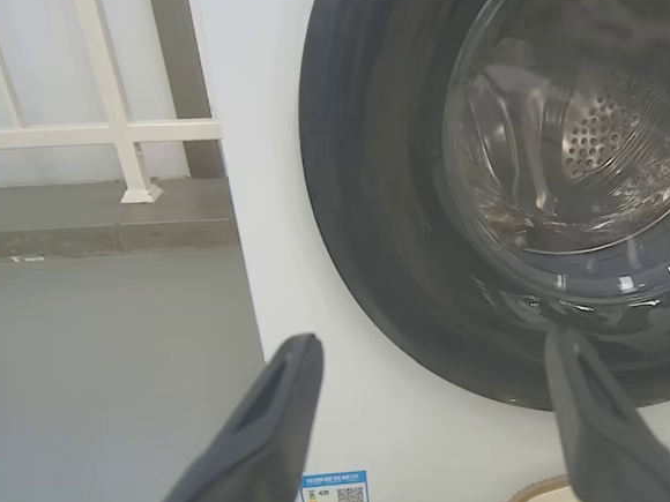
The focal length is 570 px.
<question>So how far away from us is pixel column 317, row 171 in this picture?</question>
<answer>~37.3 centimetres</answer>
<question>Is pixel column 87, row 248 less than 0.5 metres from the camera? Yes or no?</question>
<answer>no</answer>
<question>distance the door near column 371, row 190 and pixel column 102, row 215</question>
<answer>~92.0 centimetres</answer>
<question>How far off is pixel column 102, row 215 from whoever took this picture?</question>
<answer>~118.4 centimetres</answer>
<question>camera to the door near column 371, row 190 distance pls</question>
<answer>~38.5 centimetres</answer>
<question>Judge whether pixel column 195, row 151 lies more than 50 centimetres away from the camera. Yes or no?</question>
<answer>yes</answer>
